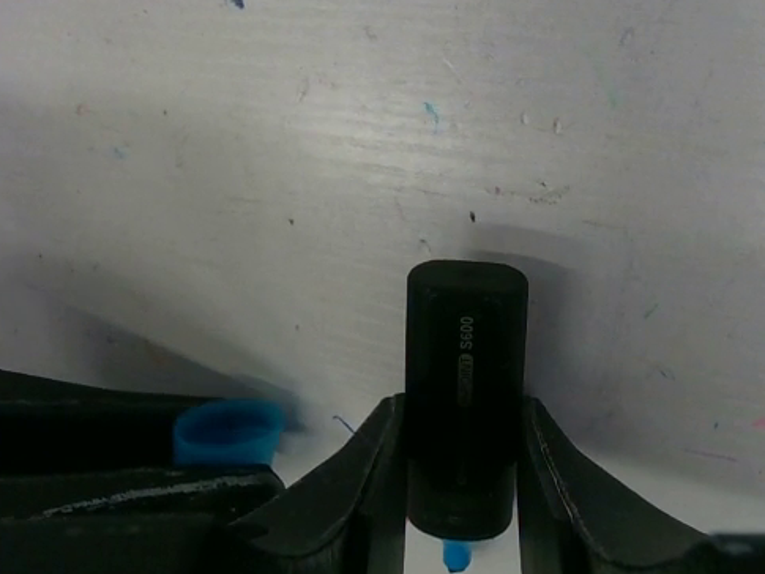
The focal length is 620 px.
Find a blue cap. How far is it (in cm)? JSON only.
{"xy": [229, 431], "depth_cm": 16.6}
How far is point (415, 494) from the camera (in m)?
0.14
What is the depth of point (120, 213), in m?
0.17
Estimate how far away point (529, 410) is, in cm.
13.1
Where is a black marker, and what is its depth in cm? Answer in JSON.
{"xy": [464, 305], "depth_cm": 12.2}
